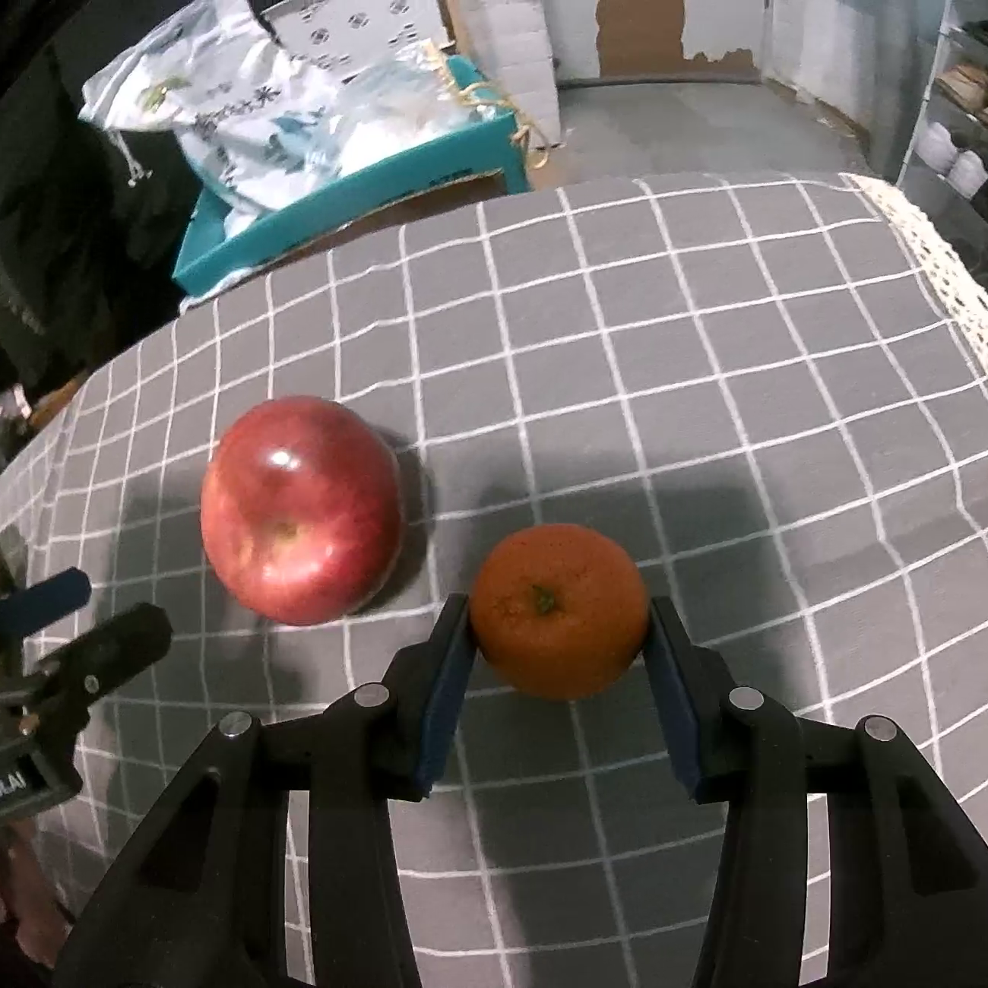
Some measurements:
**Question:** Which one is physically more compact, the orange seen at (559, 602) or the red apple seen at (302, 502)?
**Answer:** The orange.

**Question:** Someone wants to drag the red apple seen at (302, 502) to the orange seen at (559, 602). Do they drag it right or left in the picture?
**Answer:** Right.

